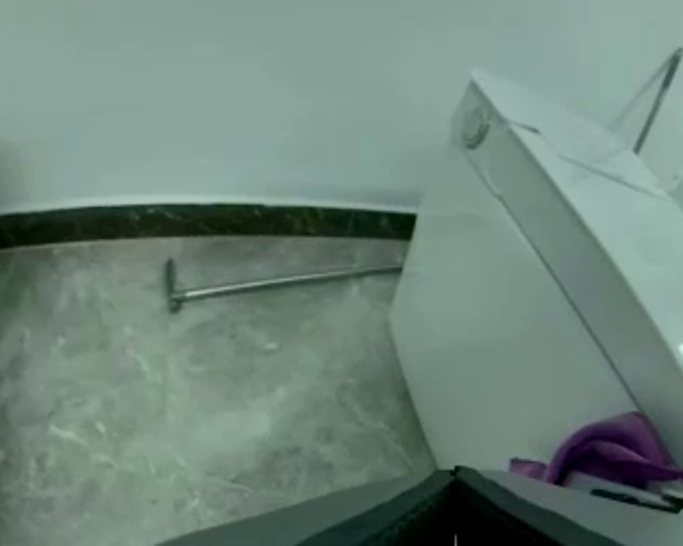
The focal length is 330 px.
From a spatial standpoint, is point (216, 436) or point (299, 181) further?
point (299, 181)

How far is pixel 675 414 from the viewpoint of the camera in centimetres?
14.0

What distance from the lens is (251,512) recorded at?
1.503ft

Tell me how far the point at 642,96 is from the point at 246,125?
1.00 m

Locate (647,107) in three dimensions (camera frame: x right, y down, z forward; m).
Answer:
(0.809, -0.512, 0.626)

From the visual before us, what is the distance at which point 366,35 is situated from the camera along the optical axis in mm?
544

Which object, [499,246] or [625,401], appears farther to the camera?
[499,246]

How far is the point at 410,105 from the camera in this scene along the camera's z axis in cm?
65.5

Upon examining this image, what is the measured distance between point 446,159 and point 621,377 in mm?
362

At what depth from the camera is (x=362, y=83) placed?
61.4 cm

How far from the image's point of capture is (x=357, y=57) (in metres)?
0.57

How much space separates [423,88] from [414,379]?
58.7cm

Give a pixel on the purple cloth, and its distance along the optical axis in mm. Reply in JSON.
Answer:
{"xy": [621, 453], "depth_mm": 146}

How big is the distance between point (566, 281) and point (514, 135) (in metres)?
0.17

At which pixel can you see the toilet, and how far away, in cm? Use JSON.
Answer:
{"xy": [588, 294], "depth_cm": 22.1}

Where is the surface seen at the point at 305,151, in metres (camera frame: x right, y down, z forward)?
(-0.083, -0.258, 0.713)

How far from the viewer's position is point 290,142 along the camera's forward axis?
69.4cm

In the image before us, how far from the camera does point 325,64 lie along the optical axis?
1.899 feet

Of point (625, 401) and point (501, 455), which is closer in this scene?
point (625, 401)
